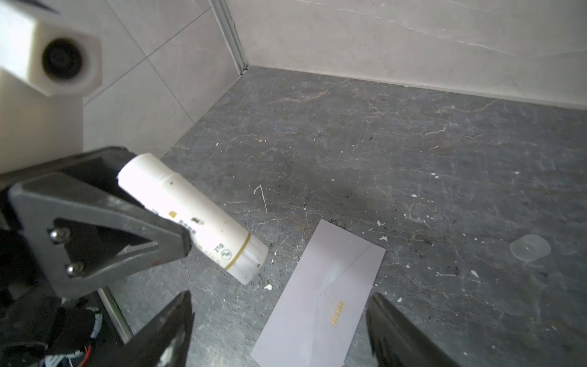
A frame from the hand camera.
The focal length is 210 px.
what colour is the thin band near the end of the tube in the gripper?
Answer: gold
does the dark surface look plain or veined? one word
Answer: veined
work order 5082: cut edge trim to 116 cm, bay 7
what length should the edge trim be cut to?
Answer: 116 cm
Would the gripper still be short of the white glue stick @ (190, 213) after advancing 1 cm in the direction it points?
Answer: Yes.
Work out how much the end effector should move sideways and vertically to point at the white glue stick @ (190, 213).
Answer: Left 4.8 cm, then up 2.4 cm.
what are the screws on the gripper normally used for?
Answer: holding parts together
